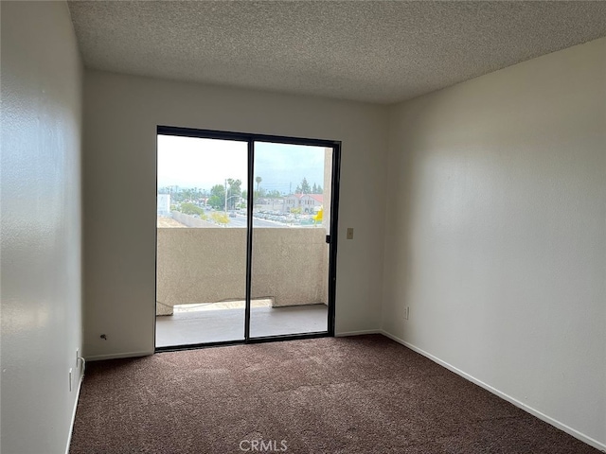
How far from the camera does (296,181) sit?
4473mm

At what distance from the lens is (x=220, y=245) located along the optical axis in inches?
166

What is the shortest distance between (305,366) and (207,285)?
118cm

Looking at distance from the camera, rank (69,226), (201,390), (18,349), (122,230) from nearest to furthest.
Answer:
(18,349)
(69,226)
(201,390)
(122,230)

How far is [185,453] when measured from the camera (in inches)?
97.2

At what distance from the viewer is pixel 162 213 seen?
4027 mm

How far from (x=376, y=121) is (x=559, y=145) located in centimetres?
202

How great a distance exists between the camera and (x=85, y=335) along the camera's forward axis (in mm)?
3752

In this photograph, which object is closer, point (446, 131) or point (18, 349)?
point (18, 349)

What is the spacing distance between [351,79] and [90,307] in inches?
114

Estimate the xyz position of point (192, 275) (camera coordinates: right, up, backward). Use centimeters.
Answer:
(-102, -45, -416)

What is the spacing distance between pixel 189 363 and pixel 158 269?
2.93 ft

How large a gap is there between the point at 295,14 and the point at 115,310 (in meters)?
2.80

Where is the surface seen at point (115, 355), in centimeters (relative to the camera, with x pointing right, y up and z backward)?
(-160, -109, -385)

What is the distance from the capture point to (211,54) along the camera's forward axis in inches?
125

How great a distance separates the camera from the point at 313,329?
183 inches

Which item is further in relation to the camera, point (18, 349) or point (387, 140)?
point (387, 140)

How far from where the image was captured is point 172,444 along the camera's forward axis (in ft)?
8.39

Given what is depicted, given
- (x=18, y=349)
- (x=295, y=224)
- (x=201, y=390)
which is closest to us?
(x=18, y=349)

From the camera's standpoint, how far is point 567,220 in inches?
113

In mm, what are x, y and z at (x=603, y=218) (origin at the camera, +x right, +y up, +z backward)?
(1778, 48, -2672)

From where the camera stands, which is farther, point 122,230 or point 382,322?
point 382,322

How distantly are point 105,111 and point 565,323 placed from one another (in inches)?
147
